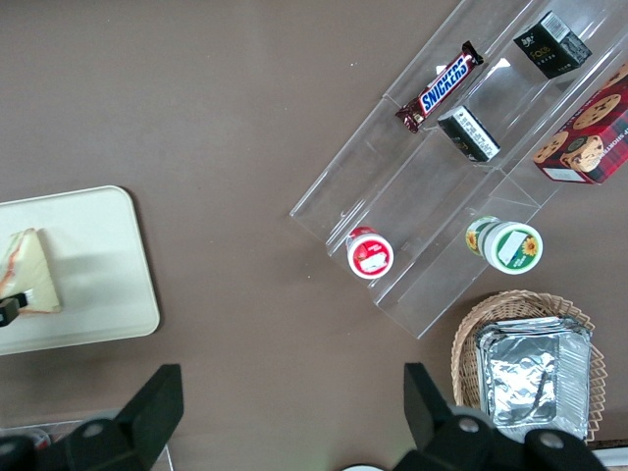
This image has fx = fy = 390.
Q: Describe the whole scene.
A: A brownish-grey table holds a white tray with a triangular sandwich on the left and a clear plastic divided tray with packaged items on the upper right. Below the clear tray, a wicker basket holds a foil-wrapped package. Black robot parts reach in from the bottom edge, and a dark tip is at the sandwich on the left.
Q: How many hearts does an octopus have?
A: Three hearts
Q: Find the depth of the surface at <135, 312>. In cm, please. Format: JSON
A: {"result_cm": 65}
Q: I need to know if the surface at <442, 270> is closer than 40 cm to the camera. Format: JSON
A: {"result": false}
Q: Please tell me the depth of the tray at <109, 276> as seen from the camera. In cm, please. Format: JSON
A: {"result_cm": 64}
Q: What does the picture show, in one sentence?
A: It shows a tabletop seen from above with packaged snacks in a clear tray, a sandwich on a white tray, a foil package in a wicker basket, and black robot parts at the edges.
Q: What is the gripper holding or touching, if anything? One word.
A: Sandwich
